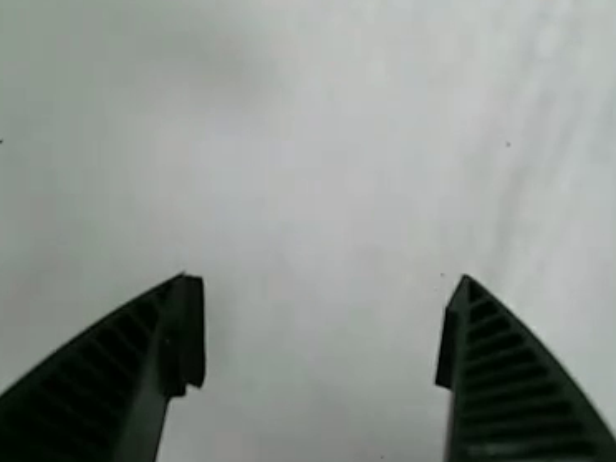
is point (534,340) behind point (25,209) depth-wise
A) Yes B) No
B
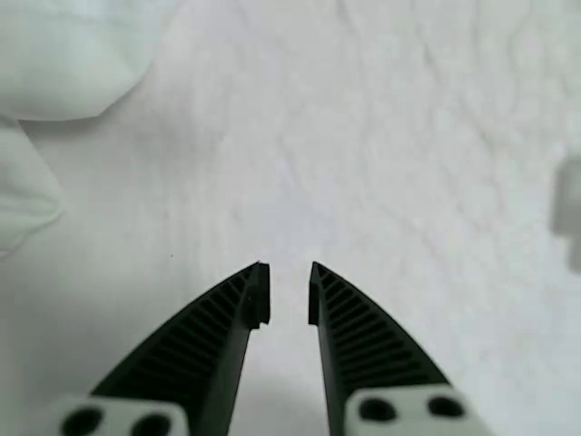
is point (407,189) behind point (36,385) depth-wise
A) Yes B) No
B
